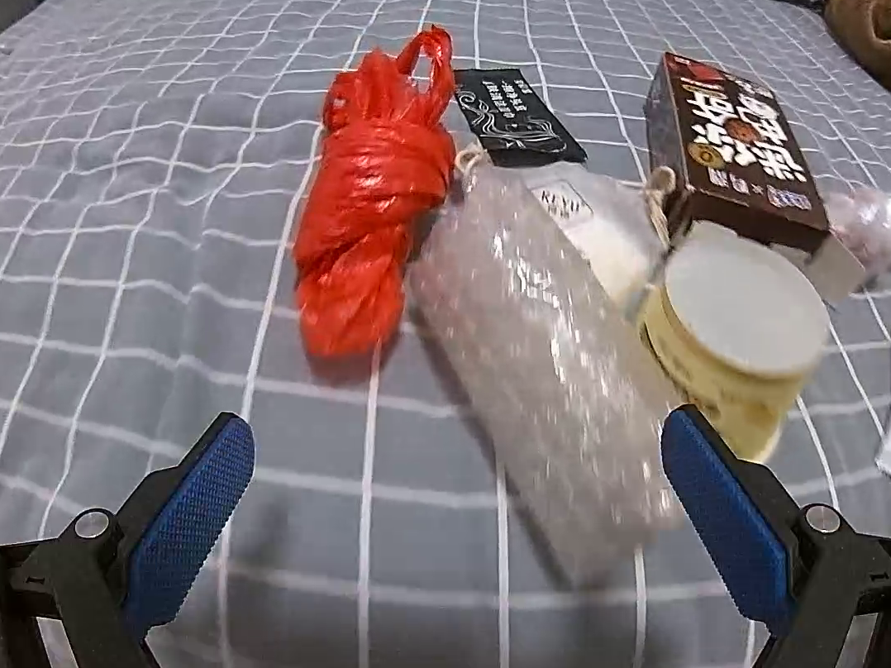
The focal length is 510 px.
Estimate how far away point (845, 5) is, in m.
0.540
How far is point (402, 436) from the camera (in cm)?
18.3
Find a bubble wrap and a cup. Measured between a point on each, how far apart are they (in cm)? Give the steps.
Bubble wrap: pixel (535, 365), depth ~ 16.0 cm
Cup: pixel (733, 349), depth ~ 13.9 cm
Gap in the image plane ~ 6.0 cm
Depth gap = 16.0 - 13.9 = 2.1 cm
Distance = sqrt(gap in the image plane**2 + depth gap**2) = sqrt(6.0**2 + 2.1**2) = 6.4 cm
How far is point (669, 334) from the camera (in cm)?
15.4
